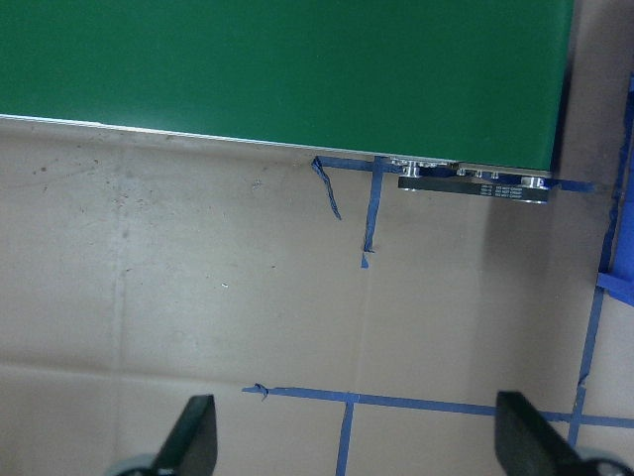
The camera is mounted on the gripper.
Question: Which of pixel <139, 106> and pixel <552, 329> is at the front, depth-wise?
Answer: pixel <139, 106>

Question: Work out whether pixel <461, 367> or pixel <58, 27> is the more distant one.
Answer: pixel <461, 367>

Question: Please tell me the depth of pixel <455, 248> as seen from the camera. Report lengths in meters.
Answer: about 0.463 metres

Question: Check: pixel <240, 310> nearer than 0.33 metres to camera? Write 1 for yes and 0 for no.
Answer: 0

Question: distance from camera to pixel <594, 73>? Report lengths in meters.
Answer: about 0.443 metres

